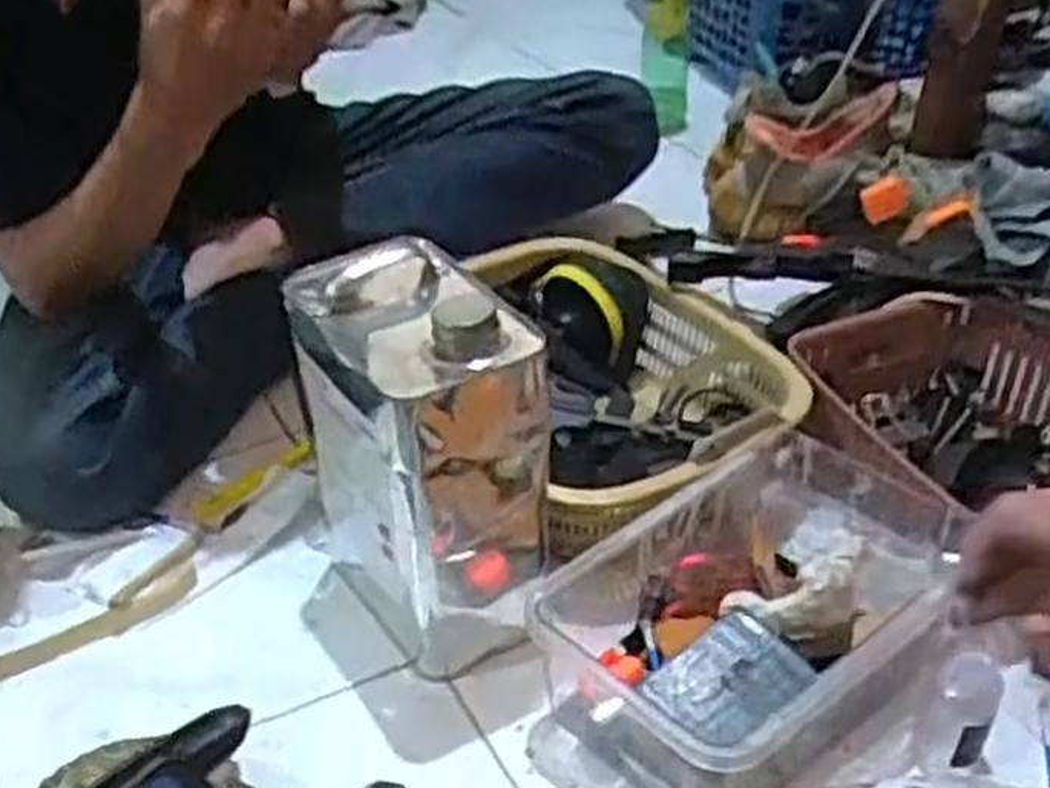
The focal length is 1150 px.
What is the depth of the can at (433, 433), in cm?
77.0
